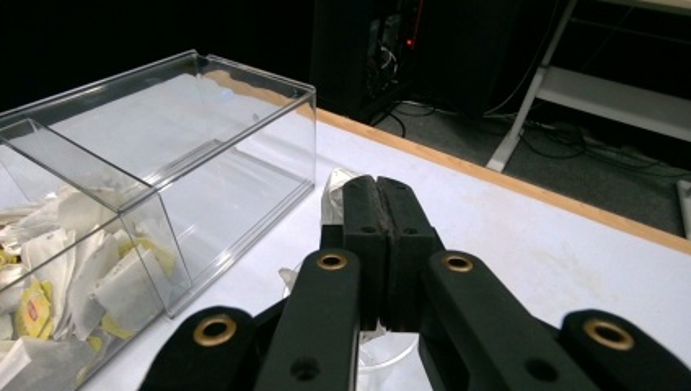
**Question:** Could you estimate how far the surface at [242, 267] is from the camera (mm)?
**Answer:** approximately 297 millimeters

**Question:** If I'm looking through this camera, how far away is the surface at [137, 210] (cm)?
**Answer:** approximately 19.5 centimeters

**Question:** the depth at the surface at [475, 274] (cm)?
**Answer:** approximately 6.8 centimeters

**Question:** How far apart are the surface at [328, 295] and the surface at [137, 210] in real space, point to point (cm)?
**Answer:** approximately 17.3 centimeters

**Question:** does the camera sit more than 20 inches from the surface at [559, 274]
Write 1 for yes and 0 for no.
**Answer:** 0

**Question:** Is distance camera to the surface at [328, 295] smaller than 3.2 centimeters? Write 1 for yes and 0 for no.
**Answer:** 0

